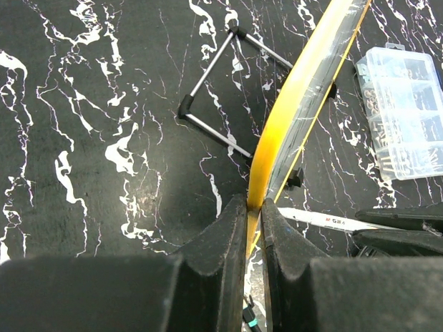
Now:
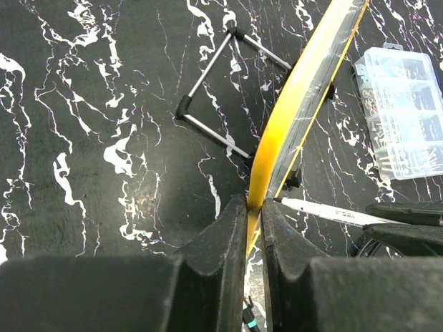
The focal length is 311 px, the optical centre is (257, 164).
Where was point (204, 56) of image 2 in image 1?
[206, 55]
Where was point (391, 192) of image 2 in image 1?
[392, 192]
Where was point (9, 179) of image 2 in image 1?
[11, 177]
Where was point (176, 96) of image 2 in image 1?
[178, 95]
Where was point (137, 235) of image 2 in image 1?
[138, 234]
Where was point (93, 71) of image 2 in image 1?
[95, 69]
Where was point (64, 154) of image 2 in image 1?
[65, 153]
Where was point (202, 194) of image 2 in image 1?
[203, 193]
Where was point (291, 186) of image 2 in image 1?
[293, 185]
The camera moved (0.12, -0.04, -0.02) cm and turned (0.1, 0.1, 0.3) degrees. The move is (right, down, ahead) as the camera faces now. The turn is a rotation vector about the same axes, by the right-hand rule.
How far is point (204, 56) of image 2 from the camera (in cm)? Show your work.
Match in image 1: (206, 55)
Lens distortion: small
Corrected for the turn = (206, 55) rotated by (-0.1, -0.1, -0.3) degrees = (205, 56)
Shift in x = 205 - 204 = 1 px, too small to triangulate
Estimated depth ≈ 39.0 cm
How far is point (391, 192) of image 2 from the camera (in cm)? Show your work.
Match in image 1: (392, 192)
Lens distortion: small
Corrected for the turn = (392, 192) rotated by (-0.1, -0.1, -0.3) degrees = (392, 192)
Shift in x = 392 - 391 = 1 px, too small to triangulate
Estimated depth ≈ 46.2 cm
